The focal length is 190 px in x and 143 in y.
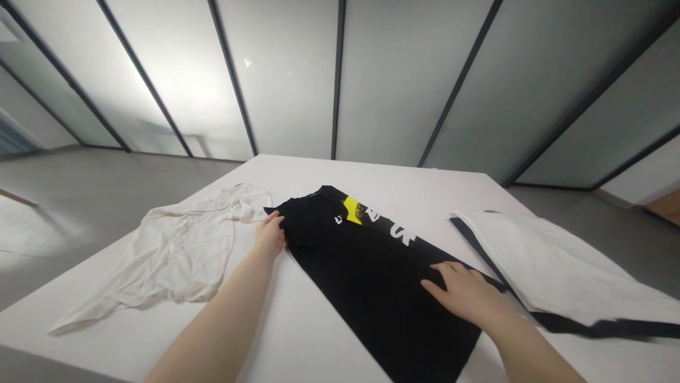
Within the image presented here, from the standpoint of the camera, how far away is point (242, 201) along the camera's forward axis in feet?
2.10

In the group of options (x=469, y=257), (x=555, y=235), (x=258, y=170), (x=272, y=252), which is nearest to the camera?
(x=272, y=252)

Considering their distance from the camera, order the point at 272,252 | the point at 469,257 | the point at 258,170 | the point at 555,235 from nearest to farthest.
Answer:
the point at 272,252, the point at 469,257, the point at 555,235, the point at 258,170

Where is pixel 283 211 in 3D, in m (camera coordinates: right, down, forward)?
(-0.191, 0.087, 0.622)

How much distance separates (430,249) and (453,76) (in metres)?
1.89

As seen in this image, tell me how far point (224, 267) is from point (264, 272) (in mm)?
120

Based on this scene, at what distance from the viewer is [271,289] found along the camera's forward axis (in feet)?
1.26

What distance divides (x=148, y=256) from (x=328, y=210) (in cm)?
48.4

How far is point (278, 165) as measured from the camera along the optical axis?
3.137ft

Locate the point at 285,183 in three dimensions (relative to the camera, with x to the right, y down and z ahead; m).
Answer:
(-0.234, -0.046, 0.780)

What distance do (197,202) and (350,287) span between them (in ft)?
1.84

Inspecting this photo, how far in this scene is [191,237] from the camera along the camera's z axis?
1.626 ft

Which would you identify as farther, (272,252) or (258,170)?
(258,170)

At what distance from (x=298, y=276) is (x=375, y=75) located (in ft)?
6.51

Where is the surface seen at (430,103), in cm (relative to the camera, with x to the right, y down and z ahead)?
(81.4, -105.7, 172.7)

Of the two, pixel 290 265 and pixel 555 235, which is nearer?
pixel 290 265

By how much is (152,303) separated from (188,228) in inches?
9.42

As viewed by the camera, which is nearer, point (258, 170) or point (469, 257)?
point (469, 257)

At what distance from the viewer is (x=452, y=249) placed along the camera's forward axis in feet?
1.69

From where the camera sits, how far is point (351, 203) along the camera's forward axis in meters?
0.67

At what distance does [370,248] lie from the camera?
1.646ft

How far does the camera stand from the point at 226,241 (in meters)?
0.49

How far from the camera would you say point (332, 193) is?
0.72 m
